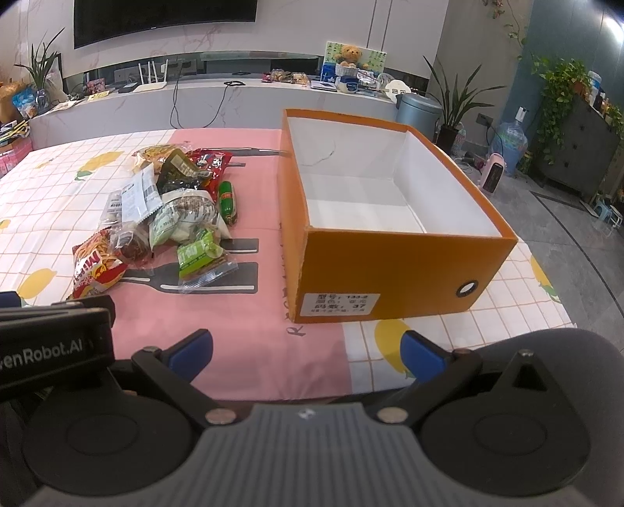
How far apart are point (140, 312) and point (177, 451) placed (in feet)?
0.855

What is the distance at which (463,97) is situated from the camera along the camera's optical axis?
146.7 centimetres

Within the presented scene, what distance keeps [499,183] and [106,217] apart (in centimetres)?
215.2

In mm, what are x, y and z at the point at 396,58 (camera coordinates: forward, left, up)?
(1488, -582, 1323)

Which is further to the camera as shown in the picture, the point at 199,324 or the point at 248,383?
the point at 199,324

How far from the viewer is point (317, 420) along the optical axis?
56 millimetres

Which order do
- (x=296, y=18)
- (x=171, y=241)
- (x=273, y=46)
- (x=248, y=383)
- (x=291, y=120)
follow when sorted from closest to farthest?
(x=248, y=383) → (x=171, y=241) → (x=291, y=120) → (x=296, y=18) → (x=273, y=46)

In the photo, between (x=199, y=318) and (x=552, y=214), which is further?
(x=552, y=214)

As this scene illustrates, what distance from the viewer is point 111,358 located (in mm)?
83

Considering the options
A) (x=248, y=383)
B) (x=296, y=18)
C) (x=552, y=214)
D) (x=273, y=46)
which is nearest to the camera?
(x=248, y=383)

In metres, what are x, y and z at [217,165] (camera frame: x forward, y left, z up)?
(0.423, 0.138, 0.150)

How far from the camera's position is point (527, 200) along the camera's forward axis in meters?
1.585

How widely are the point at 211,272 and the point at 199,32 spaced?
1775 millimetres

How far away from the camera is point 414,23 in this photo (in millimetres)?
1292

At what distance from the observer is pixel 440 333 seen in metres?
0.289

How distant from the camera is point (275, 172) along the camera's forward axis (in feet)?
1.561

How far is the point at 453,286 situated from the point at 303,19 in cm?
177.6

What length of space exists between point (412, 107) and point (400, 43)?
1.880 feet

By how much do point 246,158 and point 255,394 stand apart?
414mm

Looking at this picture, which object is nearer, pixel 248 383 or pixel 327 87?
pixel 248 383

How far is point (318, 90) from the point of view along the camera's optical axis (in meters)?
1.408

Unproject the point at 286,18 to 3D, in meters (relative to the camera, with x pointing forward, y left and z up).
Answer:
(1.260, 0.121, 1.429)

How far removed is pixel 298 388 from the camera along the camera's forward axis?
23.4 cm
